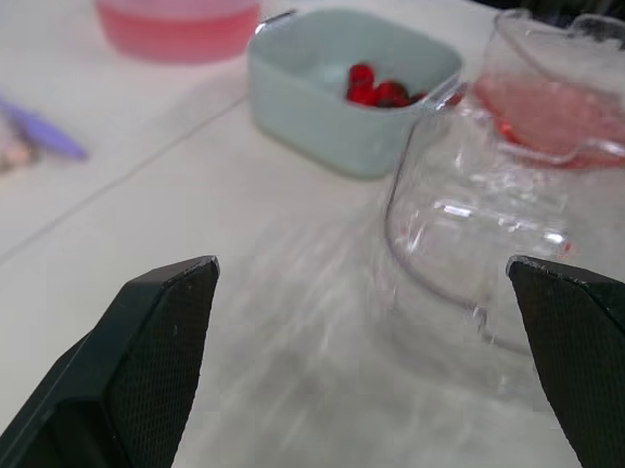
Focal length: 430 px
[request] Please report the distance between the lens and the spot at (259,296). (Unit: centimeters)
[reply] It's 24 centimeters away.
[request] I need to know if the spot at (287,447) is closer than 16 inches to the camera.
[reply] Yep
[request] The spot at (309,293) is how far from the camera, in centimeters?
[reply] Looks like 24 centimeters.
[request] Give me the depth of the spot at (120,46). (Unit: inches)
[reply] The camera is 16 inches from the spot at (120,46).
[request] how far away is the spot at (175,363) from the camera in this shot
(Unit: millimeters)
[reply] I'd say 74 millimeters.
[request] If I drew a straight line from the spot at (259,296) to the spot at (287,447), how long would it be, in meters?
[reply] Roughly 0.08 meters in a straight line.
